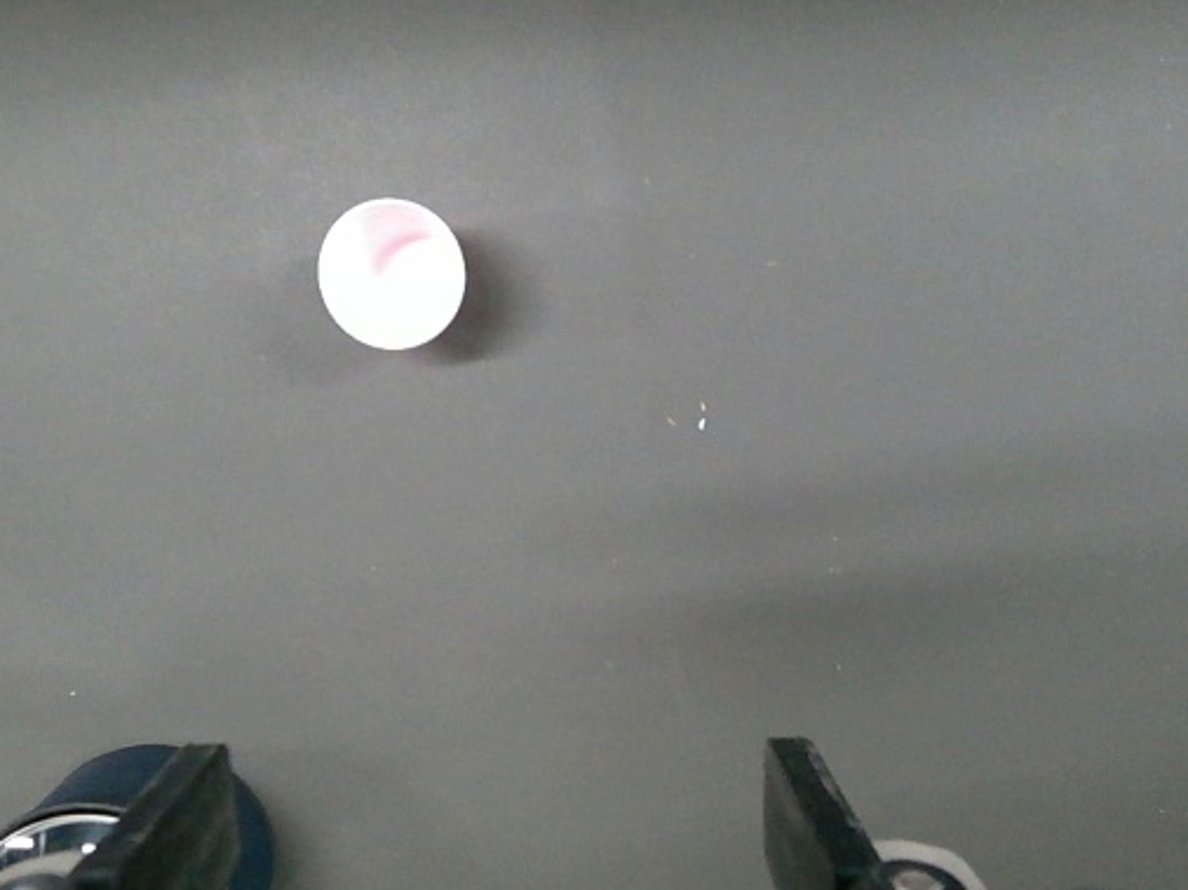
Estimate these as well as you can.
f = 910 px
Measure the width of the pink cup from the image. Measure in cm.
7.7
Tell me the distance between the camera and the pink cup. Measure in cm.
51.0
